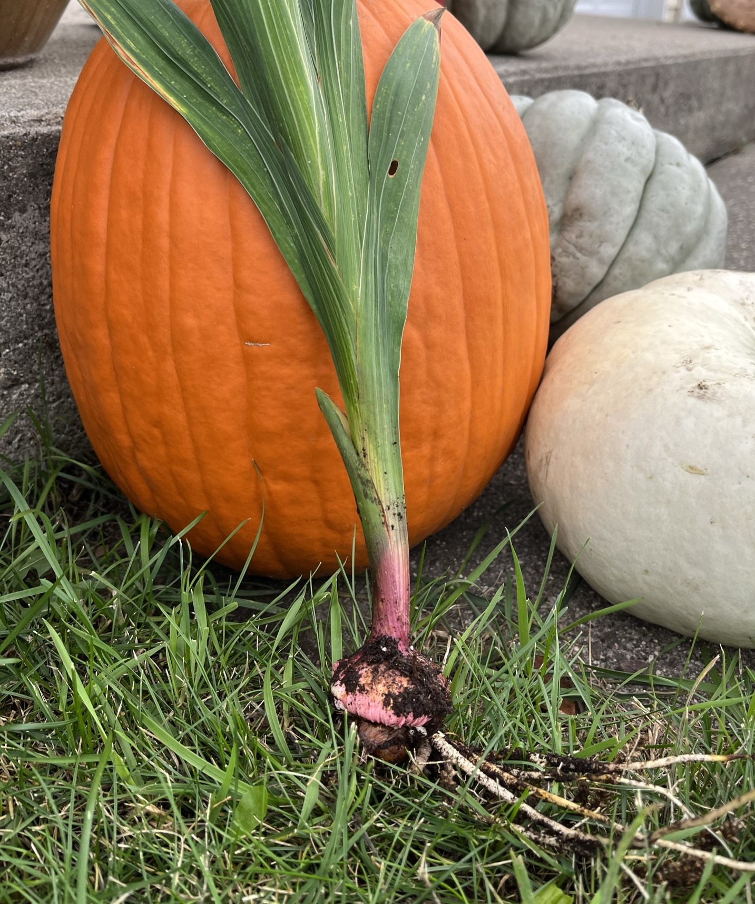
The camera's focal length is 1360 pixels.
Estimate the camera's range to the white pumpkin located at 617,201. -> 45.2 in
